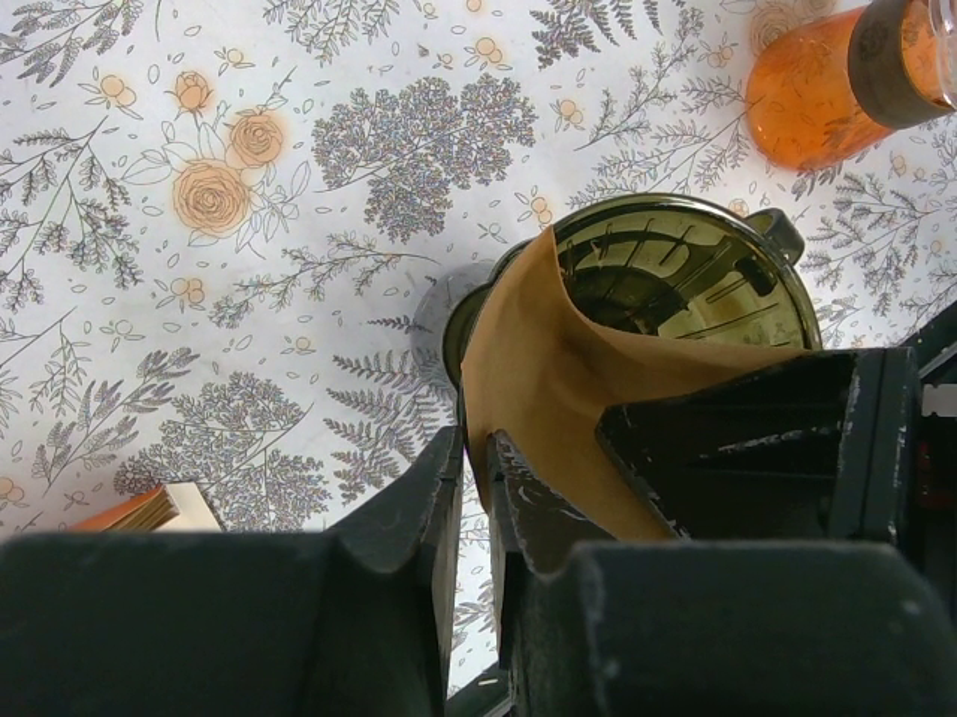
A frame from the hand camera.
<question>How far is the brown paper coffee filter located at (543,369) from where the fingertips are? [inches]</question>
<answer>1.6 inches away.</answer>
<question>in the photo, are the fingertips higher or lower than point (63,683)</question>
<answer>In the photo, the fingertips appear higher than point (63,683).</answer>
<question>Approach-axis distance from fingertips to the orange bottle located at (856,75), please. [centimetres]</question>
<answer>The orange bottle located at (856,75) is 23.2 centimetres ahead.</answer>
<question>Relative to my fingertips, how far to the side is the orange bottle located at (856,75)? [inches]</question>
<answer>Probably 7.8 inches to the right.</answer>
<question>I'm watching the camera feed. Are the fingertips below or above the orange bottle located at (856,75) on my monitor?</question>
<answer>In the image, the fingertips are below the orange bottle located at (856,75).</answer>
